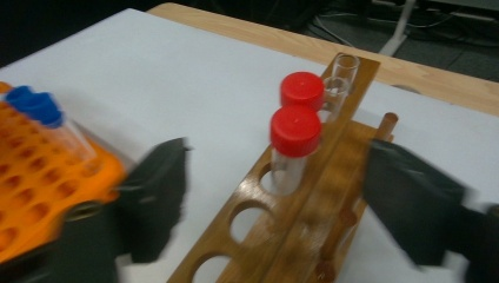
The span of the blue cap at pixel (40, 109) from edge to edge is 0.015 metres.
